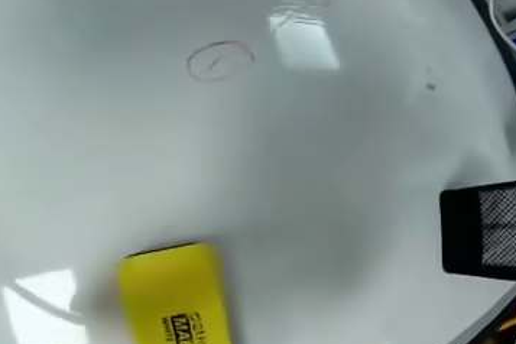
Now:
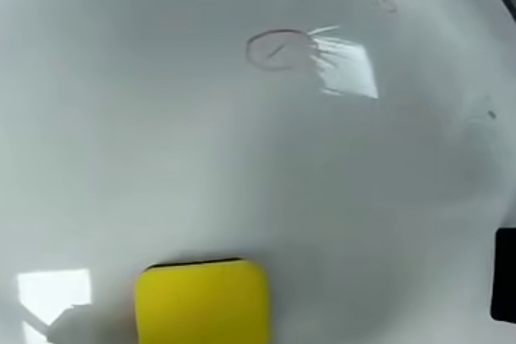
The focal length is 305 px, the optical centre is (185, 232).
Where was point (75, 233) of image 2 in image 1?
[64, 235]
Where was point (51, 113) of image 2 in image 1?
[30, 136]
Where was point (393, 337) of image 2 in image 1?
[348, 295]
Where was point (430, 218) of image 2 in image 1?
[372, 189]
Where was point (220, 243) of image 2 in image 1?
[183, 229]
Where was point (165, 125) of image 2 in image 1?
[128, 136]
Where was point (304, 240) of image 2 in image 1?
[253, 219]
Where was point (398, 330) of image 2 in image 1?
[351, 288]
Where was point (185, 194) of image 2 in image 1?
[150, 193]
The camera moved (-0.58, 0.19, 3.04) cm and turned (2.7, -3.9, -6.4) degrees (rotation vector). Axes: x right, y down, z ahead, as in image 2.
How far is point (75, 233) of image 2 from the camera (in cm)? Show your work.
In image 1: (64, 235)
Lens distortion: too large to triangulate
Estimated depth: about 13.5 cm
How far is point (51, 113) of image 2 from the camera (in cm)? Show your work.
In image 1: (30, 136)
Lens distortion: too large to triangulate
Estimated depth: about 13.8 cm
